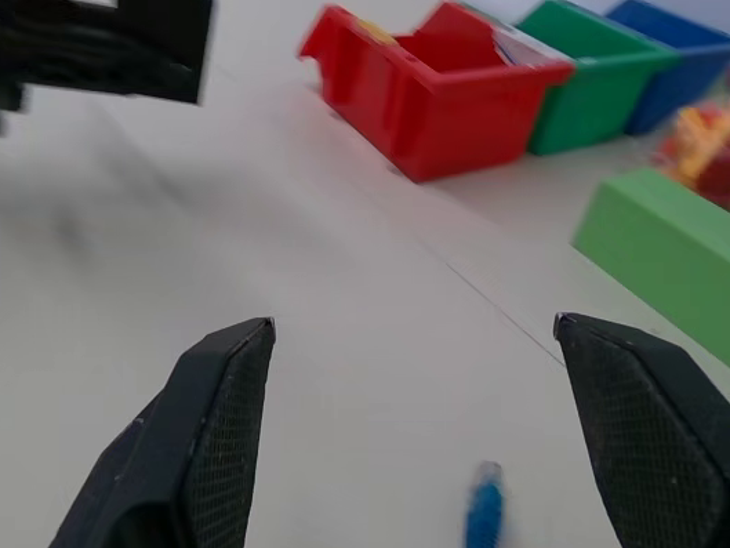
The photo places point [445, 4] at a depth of 48.0 centimetres.
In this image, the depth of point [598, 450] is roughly 8.5 centimetres.
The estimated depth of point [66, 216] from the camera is 30.7 centimetres.
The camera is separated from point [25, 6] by 21.5 centimetres.
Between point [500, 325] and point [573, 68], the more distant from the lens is point [573, 68].
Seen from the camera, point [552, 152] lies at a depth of 48.6 centimetres.
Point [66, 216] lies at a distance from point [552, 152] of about 38.9 centimetres.
